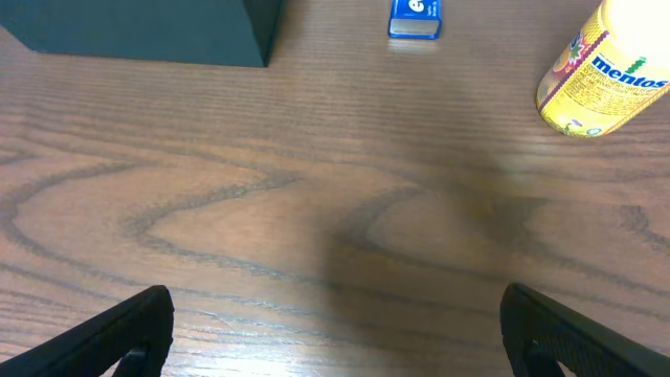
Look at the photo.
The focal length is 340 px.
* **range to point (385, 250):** 204 millimeters.
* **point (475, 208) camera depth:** 211 millimeters.
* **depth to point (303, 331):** 189 millimeters.
